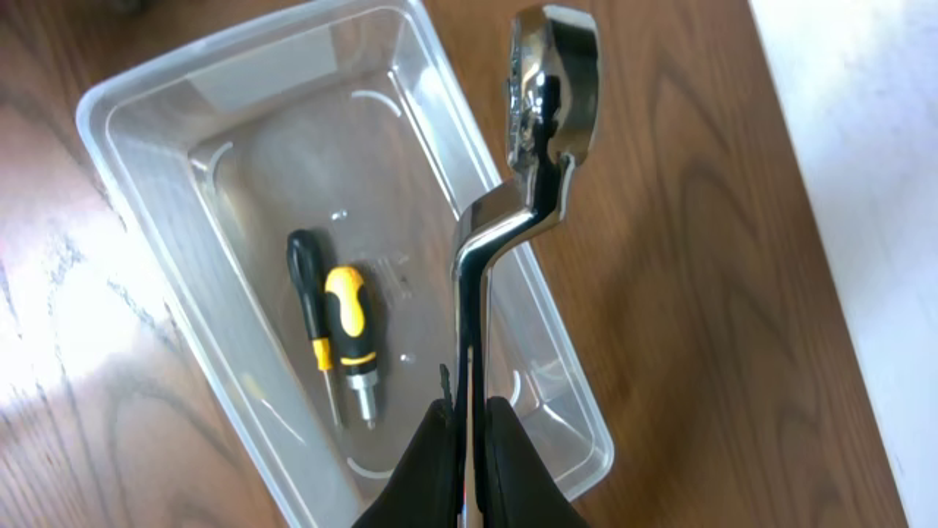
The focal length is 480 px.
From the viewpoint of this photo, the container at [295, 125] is 34 cm away.
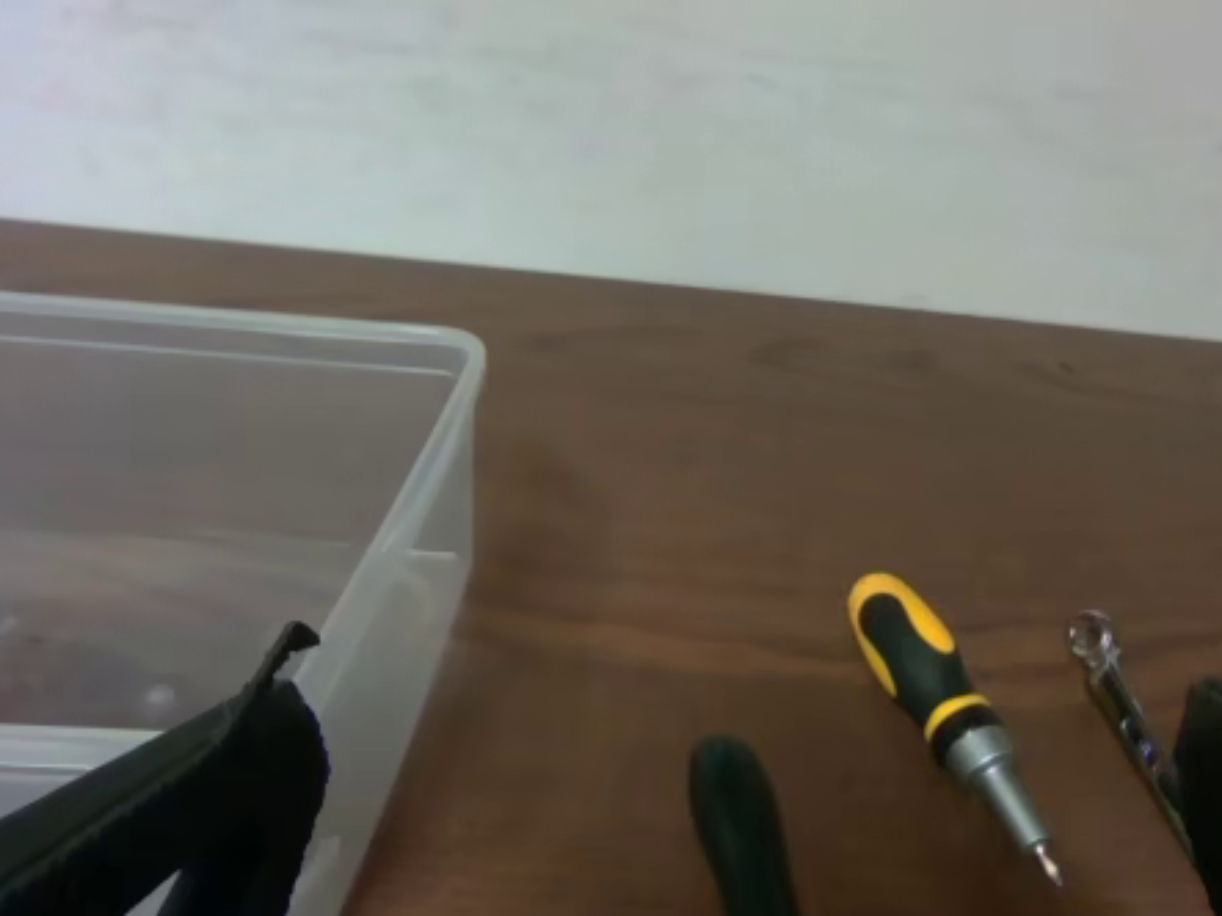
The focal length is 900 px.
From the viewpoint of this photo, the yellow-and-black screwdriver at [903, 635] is 31 cm away.
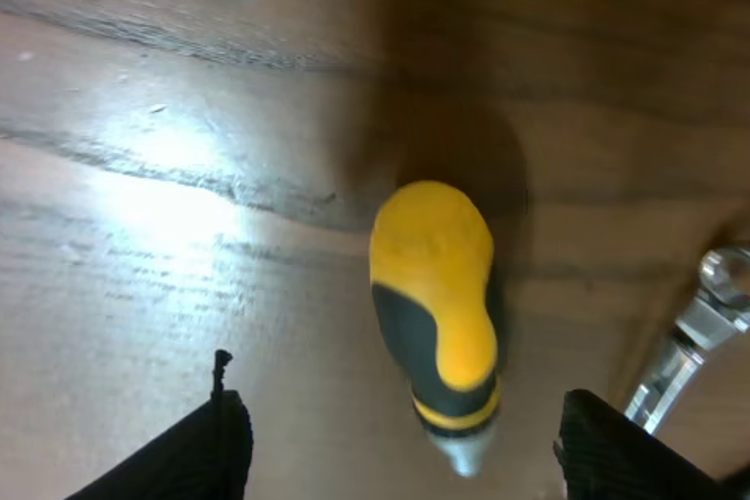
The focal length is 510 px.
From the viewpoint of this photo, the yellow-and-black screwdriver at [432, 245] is 10 cm away.
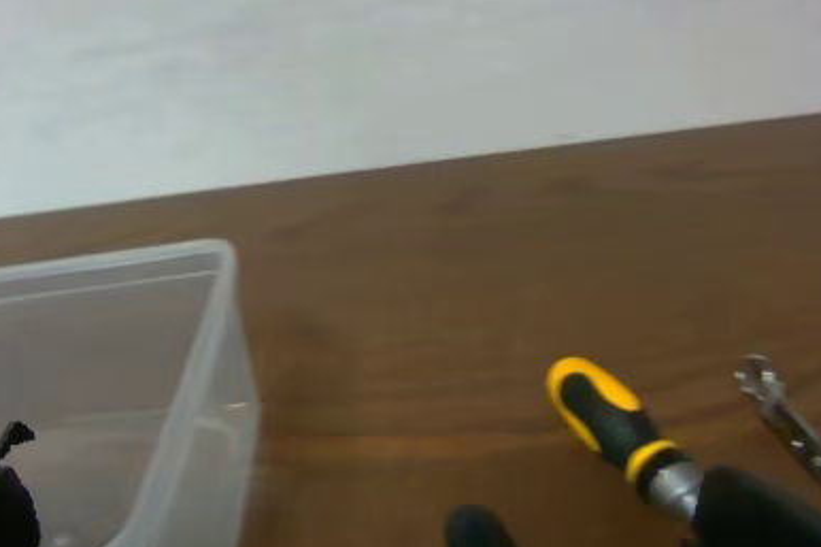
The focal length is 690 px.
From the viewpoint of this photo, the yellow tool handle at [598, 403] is 30 cm away.
